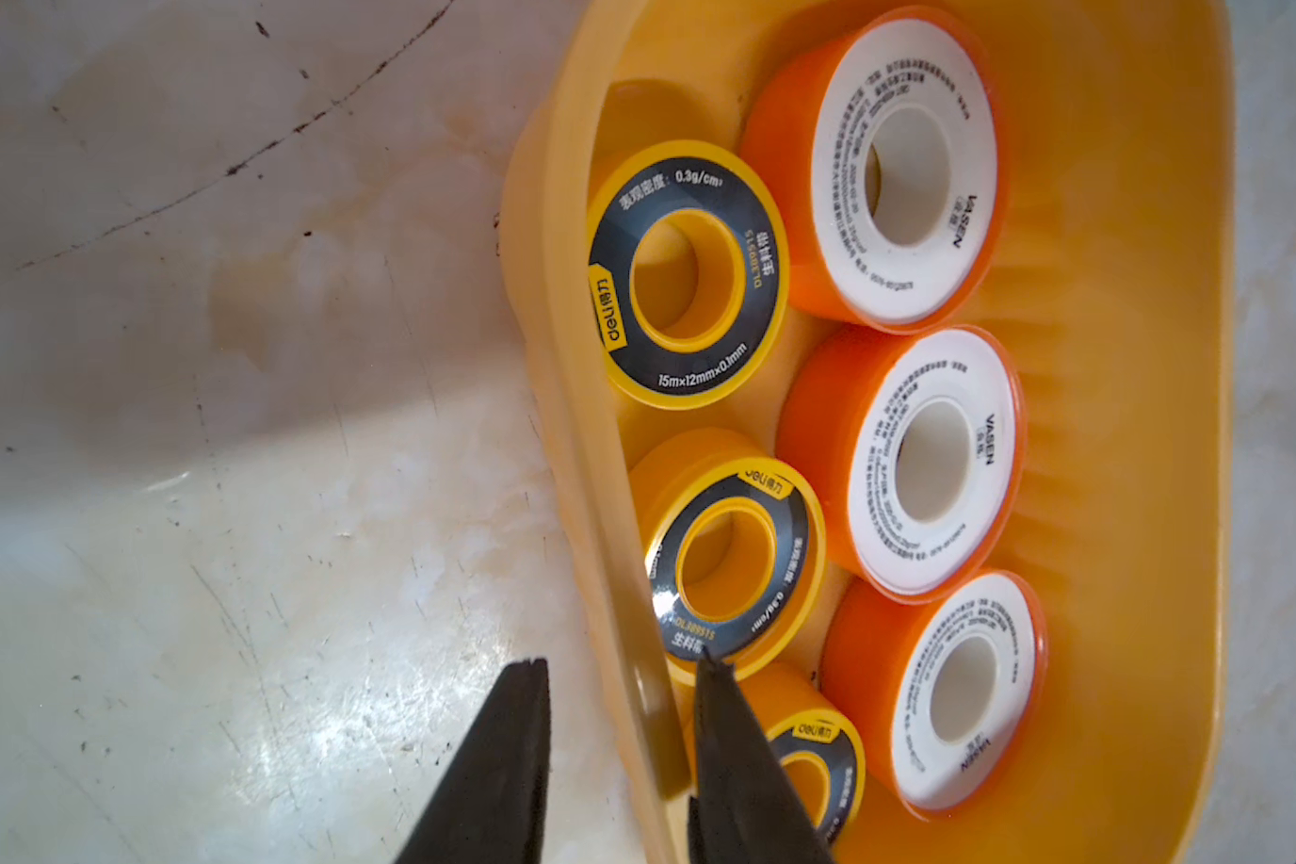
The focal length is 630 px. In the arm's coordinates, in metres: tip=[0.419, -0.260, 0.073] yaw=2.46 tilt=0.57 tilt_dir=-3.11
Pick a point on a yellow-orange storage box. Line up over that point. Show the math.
Yellow-orange storage box: pixel (1115, 292)
Where the gripper would land: (606, 705)
Error right in the picture: about 0.153 m
Error up in the picture: about 0.056 m
Picture right, in the arm's axes = (cos(yaw), sin(yaw)) = (cos(2.46), sin(2.46)) = (-0.777, 0.630)
Picture up, in the arm's axes = (-sin(yaw), cos(yaw)) = (-0.630, -0.777)
Move = error right * picture right + error up * picture up = 0.153 * (-0.777, 0.630) + 0.056 * (-0.630, -0.777) = (-0.154, 0.053) m
Goal = tip + move = (0.419, -0.260) + (-0.154, 0.053) = (0.265, -0.207) m
Length of the move = sqrt((-0.154)^2 + 0.053^2) = 0.163 m
Already lined up (within 0.02 m)? 0.163 >= 0.02, so no
